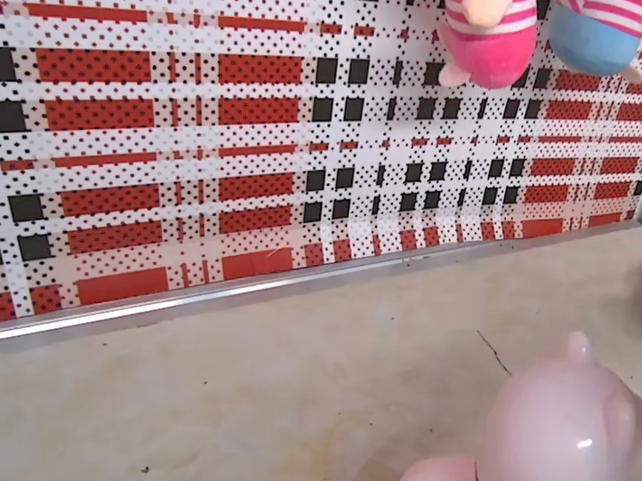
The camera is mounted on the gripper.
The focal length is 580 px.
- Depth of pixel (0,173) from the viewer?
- Approx. 480mm
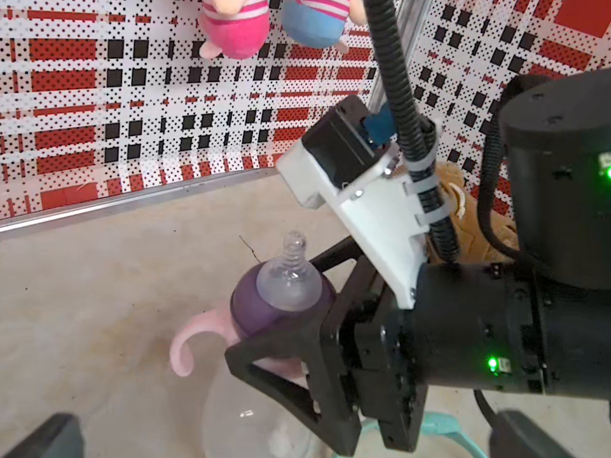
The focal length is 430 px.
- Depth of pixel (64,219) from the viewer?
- Approx. 484mm
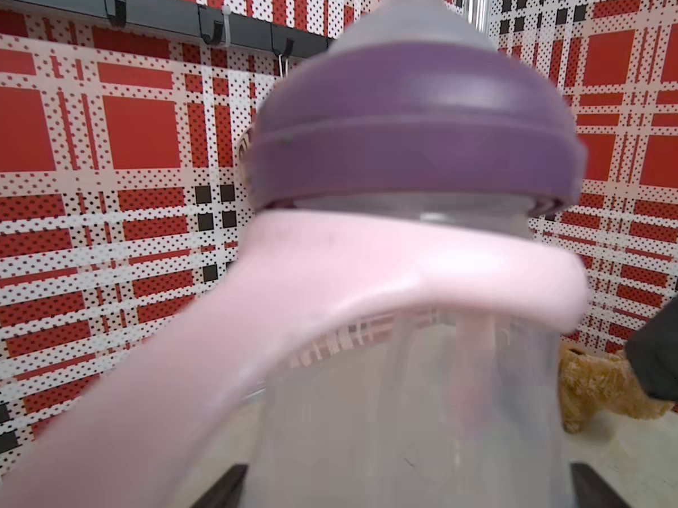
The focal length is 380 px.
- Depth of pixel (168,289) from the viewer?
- Approx. 538mm
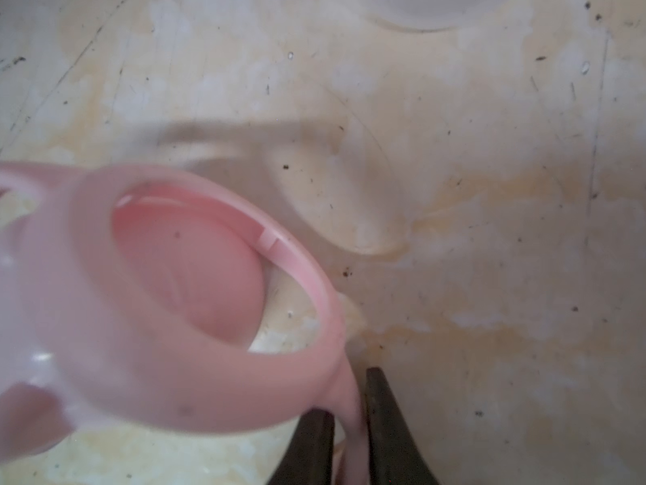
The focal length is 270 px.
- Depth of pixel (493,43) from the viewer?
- Approx. 92mm
